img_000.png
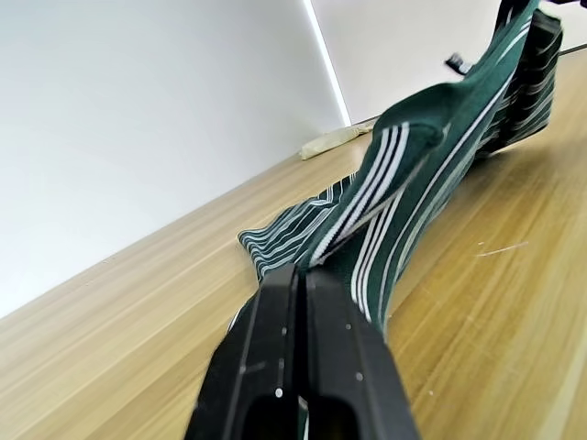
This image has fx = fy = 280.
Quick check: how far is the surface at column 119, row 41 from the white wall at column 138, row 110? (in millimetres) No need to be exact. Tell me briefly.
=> About 148 millimetres, straight-line.
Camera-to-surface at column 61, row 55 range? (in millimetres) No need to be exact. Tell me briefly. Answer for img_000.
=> 551 millimetres, roughly.
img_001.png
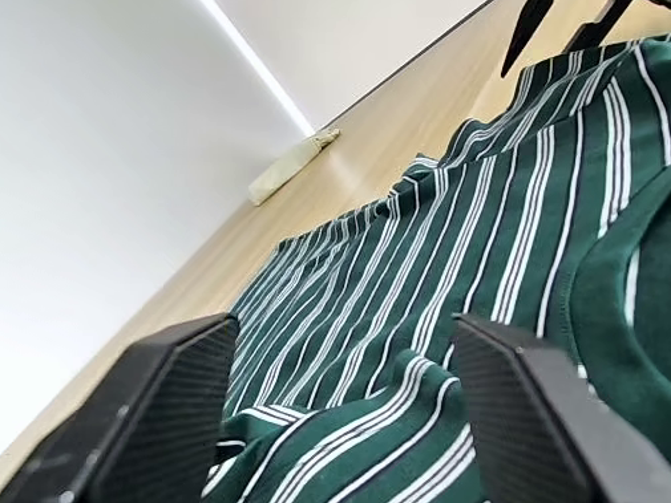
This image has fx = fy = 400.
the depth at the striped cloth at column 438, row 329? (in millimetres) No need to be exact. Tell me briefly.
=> Roughly 204 millimetres.
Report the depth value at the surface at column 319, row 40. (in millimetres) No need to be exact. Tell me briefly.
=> 973 millimetres.
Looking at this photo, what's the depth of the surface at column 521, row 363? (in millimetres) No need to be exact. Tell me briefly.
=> The depth is 67 millimetres.
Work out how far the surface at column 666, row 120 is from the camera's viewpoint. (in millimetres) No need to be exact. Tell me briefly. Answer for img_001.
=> It's roughly 195 millimetres from the lens.
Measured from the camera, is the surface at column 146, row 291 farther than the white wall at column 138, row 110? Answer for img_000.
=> No.
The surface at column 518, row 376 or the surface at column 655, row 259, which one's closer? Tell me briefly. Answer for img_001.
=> The surface at column 518, row 376.
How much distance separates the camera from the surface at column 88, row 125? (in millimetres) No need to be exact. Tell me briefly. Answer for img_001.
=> Around 758 millimetres.
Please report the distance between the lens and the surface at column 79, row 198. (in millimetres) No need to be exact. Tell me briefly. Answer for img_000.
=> Somewhere near 585 millimetres.
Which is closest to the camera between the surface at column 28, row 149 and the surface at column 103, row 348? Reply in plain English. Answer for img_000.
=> The surface at column 103, row 348, by the look of it.
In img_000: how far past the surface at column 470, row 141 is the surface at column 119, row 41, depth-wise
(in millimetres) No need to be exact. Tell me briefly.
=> Close to 479 millimetres.
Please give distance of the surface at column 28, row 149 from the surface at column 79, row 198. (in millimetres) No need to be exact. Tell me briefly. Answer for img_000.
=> It's about 118 millimetres.
